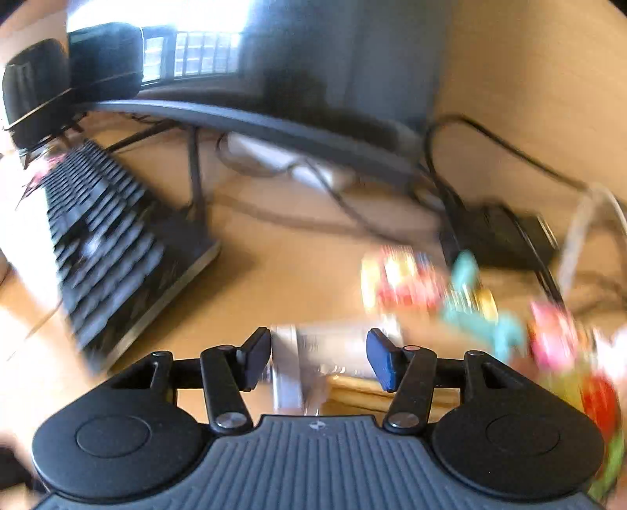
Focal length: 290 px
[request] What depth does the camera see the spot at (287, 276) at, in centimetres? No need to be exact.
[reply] 23
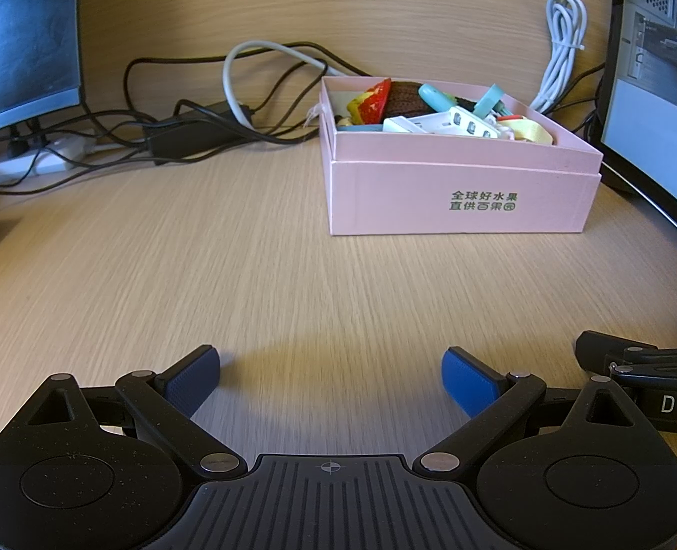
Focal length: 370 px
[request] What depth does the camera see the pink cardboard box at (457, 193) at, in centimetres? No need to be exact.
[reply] 23
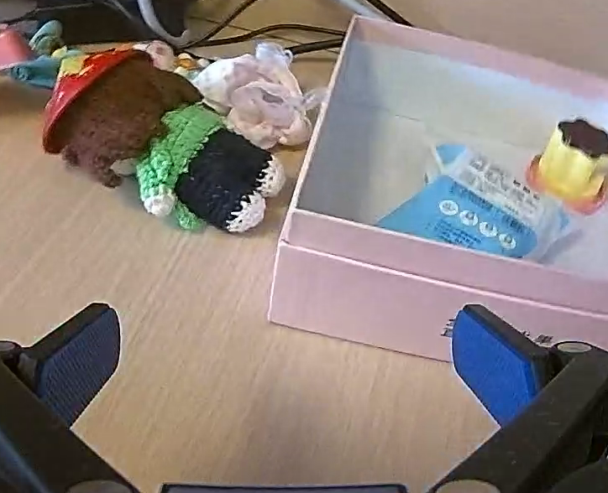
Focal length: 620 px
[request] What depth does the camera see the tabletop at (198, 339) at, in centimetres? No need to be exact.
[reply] 29
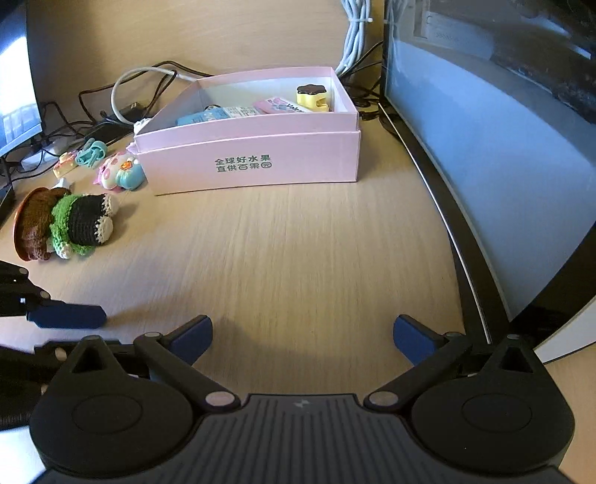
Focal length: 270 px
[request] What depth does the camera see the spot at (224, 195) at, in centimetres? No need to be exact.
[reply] 27
